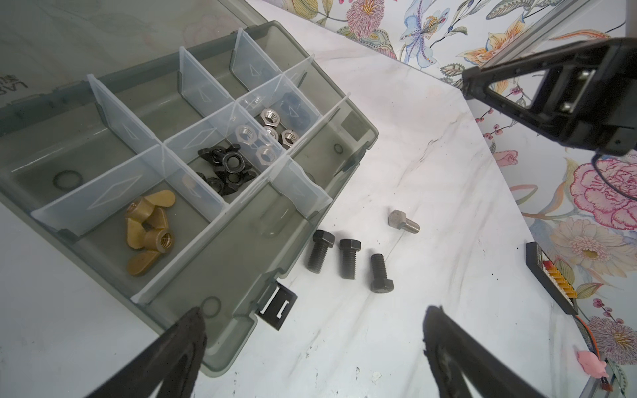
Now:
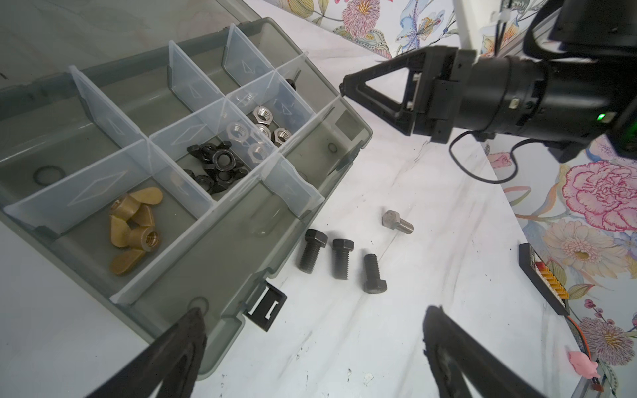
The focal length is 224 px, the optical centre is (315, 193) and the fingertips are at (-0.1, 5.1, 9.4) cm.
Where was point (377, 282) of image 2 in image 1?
[384, 282]
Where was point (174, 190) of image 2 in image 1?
[186, 192]
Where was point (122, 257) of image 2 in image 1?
[138, 259]
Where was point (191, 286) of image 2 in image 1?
[204, 286]
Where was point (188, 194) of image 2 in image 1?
[200, 197]
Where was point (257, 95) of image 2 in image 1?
[264, 98]
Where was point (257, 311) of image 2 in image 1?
[269, 311]
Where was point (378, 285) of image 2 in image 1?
[385, 284]
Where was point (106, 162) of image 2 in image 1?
[123, 167]
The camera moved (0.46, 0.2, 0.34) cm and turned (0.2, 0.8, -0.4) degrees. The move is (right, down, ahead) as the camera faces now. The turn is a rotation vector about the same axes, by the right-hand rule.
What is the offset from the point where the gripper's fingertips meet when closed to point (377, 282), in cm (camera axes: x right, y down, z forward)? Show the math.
Same point in image 1: (384, 282)
Lens distortion: small
Without the rotation = (384, 282) rotated by (-0.2, -0.8, 0.4) degrees = (380, 283)
Shift in x = 380 - 377 = 3 px, too small to triangulate
Depth ≈ 25.3 cm
Right of the camera ≈ 7.1 cm
Down from the camera ≈ 9.5 cm
Offset = (right, down, depth) - fingertips = (7.1, 9.5, 25.3) - (-0.1, 5.1, 9.4) = (7.2, 4.4, 15.9) cm
Would closing now pinch that exact spot? no
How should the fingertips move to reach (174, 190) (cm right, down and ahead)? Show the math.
Same point in image 1: (186, 192)
Lens distortion: small
Without the rotation = (186, 192) rotated by (-0.2, -0.8, 0.4) degrees = (182, 192)
Shift in x = 182 - 174 = 8 px, too small to triangulate
Depth ≈ 18.8 cm
Right of the camera = (x - centre x) × depth / focal length = (174 - 315) × 18.8 / 224 = -11.8 cm
Down from the camera = (y - centre y) × depth / focal length = (190 - 193) × 18.8 / 224 = -0.3 cm
Offset = (right, down, depth) - fingertips = (-11.8, -0.3, 18.8) - (-0.1, 5.1, 9.4) = (-11.7, -5.4, 9.4) cm
Would closing now pinch that exact spot? no
